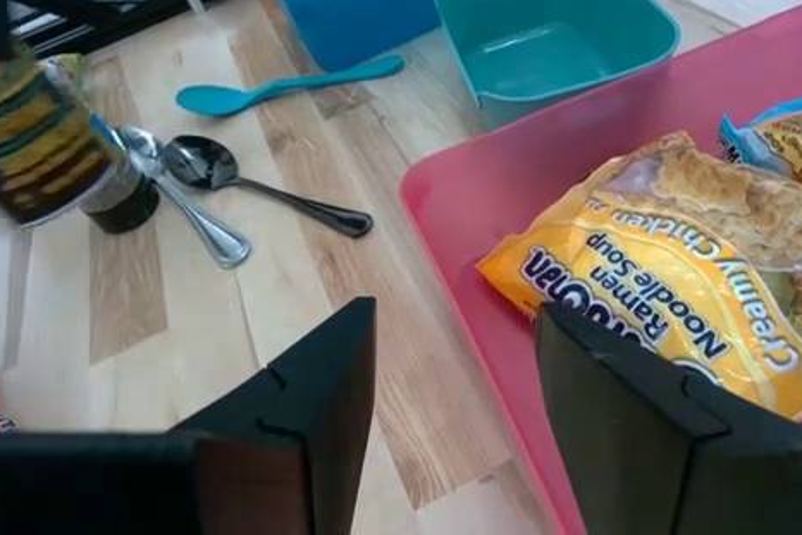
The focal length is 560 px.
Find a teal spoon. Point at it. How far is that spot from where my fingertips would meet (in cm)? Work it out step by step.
Where the fingertips would meet: pixel (460, 326), depth: about 10.9 cm
Teal spoon: pixel (205, 98), depth: about 43.9 cm
Forward = object depth - fingertip depth = 43.9 - 10.9 = 33.0 cm
Right of the fingertips: about -16.8 cm
Down from the fingertips: about -12.2 cm
Straight-line distance = sqrt(forward^2 + right^2 + down^2) = sqrt(33.0^2 + (-16.8)^2 + (-12.2)^2) = 39.0 cm
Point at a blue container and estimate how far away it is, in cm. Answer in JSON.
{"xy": [565, 30], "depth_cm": 38.9}
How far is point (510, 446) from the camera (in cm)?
22.5
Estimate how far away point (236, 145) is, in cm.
40.5
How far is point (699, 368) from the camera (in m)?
0.184
